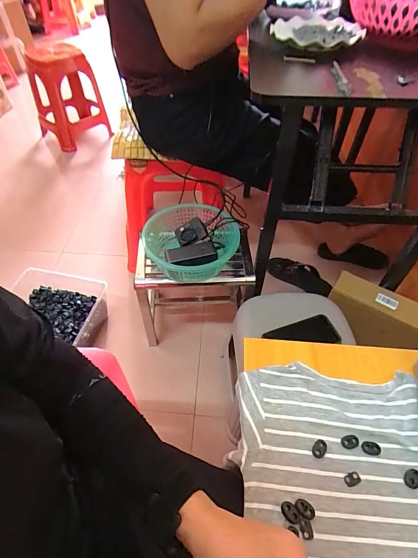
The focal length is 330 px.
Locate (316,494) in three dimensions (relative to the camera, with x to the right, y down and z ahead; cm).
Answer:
(12.3, 24.7, 38.1)

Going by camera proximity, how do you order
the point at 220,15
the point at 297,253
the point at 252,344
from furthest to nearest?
1. the point at 297,253
2. the point at 220,15
3. the point at 252,344

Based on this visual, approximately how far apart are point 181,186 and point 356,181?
0.838m

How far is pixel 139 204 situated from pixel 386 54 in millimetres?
772

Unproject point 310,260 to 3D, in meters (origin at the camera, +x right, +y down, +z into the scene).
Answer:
(0.434, -0.081, 1.421)

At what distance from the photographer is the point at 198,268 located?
2.452 ft

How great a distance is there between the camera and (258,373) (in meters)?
0.469

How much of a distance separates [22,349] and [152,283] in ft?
1.955

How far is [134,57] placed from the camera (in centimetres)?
76.1

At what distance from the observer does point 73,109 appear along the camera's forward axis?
2127mm

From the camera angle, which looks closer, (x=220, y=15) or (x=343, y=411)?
(x=343, y=411)

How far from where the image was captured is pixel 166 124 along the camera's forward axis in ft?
3.002

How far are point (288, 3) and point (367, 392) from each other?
0.944 meters

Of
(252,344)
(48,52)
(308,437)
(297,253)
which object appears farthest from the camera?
(48,52)

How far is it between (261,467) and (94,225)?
1.617m

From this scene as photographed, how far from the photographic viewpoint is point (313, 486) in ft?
1.270

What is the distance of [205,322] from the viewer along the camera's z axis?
1148 mm

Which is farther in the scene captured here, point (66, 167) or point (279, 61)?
point (66, 167)

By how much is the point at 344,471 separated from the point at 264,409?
0.112 meters

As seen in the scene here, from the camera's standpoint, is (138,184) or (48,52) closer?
(138,184)

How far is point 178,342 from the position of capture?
110.1cm

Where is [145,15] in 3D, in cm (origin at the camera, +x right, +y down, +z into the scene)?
(-12.4, -51.4, 63.7)

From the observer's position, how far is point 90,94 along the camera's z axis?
75.94 inches
